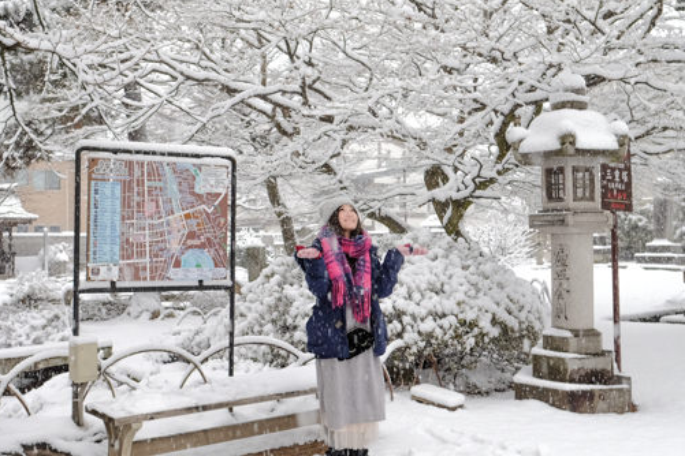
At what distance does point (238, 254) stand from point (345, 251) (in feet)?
57.7

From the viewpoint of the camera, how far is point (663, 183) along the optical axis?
14040 millimetres

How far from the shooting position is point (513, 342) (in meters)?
8.38

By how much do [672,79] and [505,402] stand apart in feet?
18.7

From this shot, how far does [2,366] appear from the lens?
32.4 ft

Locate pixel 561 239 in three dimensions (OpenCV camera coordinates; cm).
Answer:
(254, 14, 786)

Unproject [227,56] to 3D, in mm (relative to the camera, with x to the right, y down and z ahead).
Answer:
(-1853, -2766, 10872)

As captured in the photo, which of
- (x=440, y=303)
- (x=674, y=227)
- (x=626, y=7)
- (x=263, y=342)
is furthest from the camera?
(x=674, y=227)

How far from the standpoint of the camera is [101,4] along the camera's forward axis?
13.1 m

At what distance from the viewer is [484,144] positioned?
10647mm

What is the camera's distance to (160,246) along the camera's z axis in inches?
225

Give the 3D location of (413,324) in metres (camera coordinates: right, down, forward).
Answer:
(0.82, 1.12, 7.83)

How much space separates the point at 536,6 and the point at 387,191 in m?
3.56

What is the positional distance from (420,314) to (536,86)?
3638mm

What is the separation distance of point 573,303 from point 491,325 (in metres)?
0.97

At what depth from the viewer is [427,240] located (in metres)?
9.40

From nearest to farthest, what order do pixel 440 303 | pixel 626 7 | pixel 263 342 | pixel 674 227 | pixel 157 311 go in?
pixel 263 342
pixel 440 303
pixel 626 7
pixel 157 311
pixel 674 227

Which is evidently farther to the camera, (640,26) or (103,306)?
(103,306)

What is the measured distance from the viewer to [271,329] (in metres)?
8.49

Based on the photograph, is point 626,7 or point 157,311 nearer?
point 626,7

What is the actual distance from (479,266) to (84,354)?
5.18 metres

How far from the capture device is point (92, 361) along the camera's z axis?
17.0 ft
